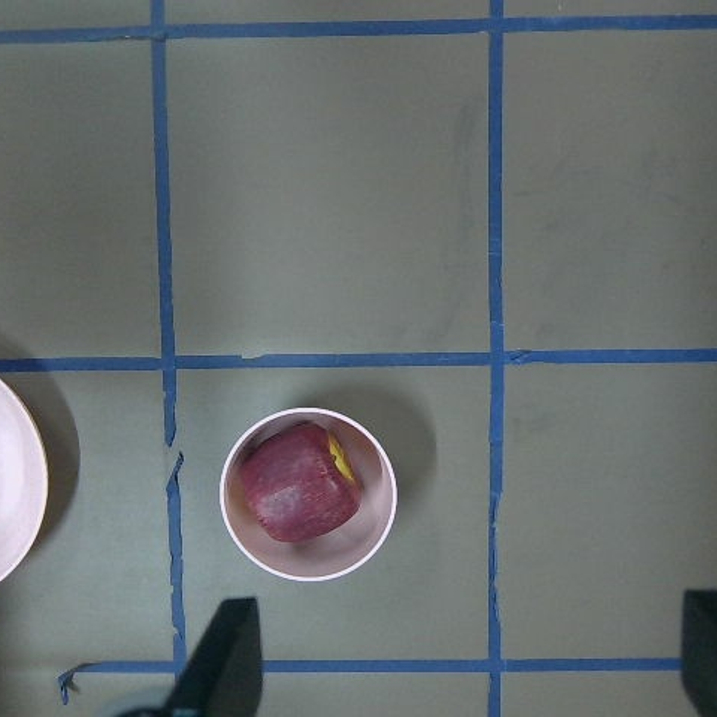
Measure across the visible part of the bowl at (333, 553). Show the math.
Actual size ≈ 12.4 cm
Opposite edges: (308, 408), (308, 580)
Size in pixels = 580 - 408 = 172 px
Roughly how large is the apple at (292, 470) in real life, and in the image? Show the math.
Actual size ≈ 7.9 cm
Opposite edges: (274, 435), (324, 534)
Size in pixels = √((324 - 274)² + (534 - 435)²) = 111 px
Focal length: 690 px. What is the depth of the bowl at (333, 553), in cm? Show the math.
Distance from the camera = focal length · actual size / size in pixels = 690 · 12.4 / 172 = 49.7 cm
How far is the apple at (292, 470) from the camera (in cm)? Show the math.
Distance from the camera = focal length · actual size / size in pixels = 690 · 7.9 / 111 = 49.1 cm
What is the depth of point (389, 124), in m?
0.496
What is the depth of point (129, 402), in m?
0.522
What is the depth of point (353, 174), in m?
0.501
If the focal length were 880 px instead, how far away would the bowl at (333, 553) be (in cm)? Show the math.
Distance from the camera = focal length · actual size / size in pixels = 880 · 12.4 / 172 = 63.4 cm
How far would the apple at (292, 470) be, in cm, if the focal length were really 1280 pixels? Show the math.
Distance from the camera = focal length · actual size / size in pixels = 1280 · 7.9 / 111 = 91.1 cm
